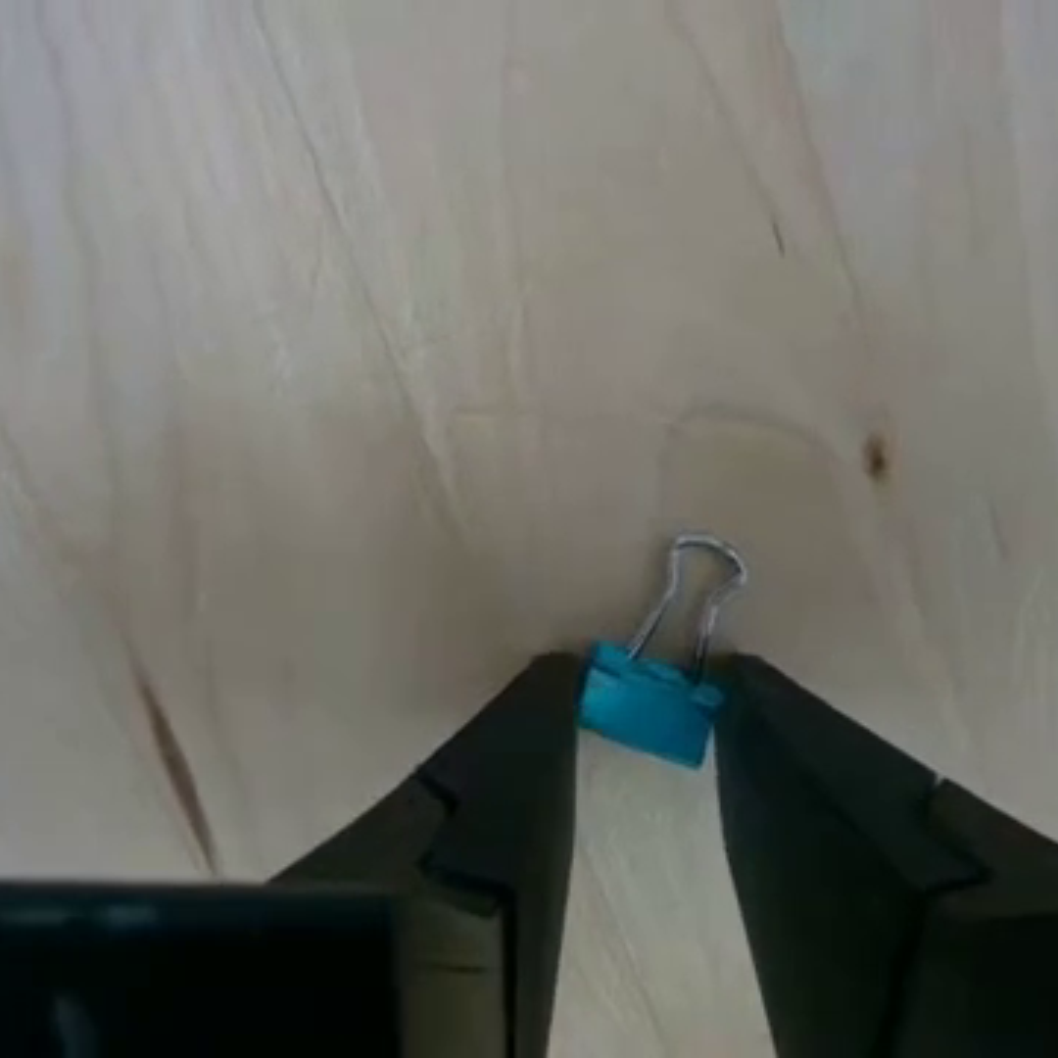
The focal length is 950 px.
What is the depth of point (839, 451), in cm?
10.6
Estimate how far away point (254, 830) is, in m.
0.118
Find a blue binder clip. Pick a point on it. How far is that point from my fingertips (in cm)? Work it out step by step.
Where the fingertips would meet: at (646, 704), depth ≈ 11.0 cm
Blue binder clip: at (650, 703), depth ≈ 10.4 cm
Forward = object depth - fingertip depth = 10.4 - 11.0 = -0.6 cm
Right of the fingertips ≈ 0.0 cm
Down from the fingertips ≈ -0.1 cm
Total distance = √(forward² + right² + down²) = √((-0.6)² + 0.0² + (-0.1)²) = 0.6 cm
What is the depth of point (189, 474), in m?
0.106
